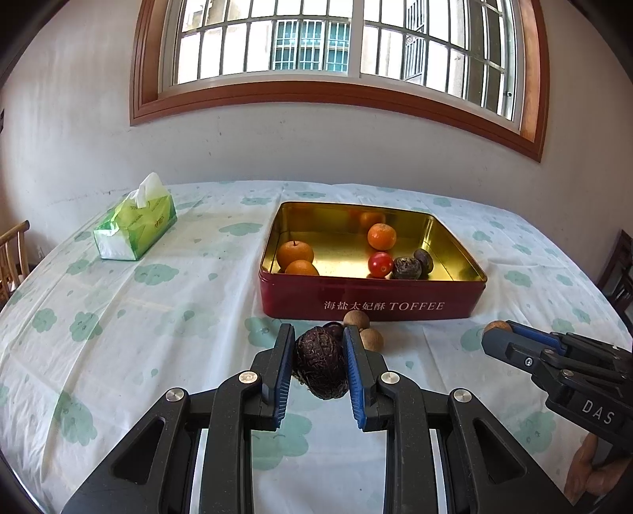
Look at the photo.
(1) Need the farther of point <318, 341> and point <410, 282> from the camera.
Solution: point <410, 282>
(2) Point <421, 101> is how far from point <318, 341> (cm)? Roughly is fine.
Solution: 75
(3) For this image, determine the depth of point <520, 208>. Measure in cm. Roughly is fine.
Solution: 71
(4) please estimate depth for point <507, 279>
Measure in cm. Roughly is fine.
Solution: 30
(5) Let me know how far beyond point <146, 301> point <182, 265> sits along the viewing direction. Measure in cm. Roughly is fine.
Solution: 6
